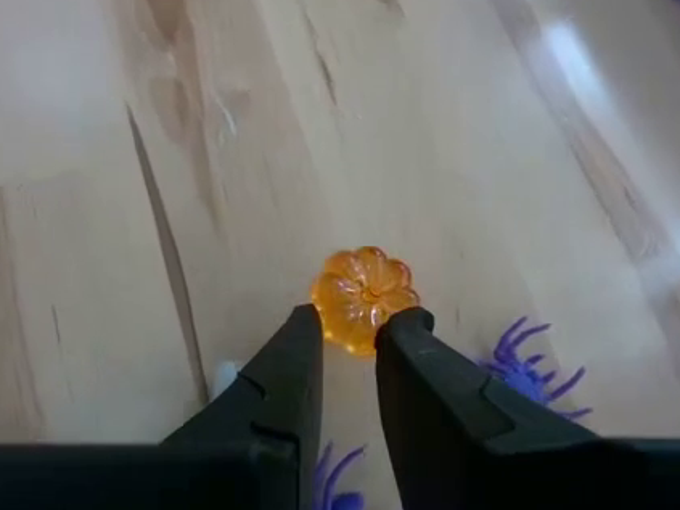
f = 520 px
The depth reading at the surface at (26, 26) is 13.4cm.
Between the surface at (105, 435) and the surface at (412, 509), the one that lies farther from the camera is the surface at (105, 435).
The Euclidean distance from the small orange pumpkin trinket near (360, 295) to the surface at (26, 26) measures 11.6cm.
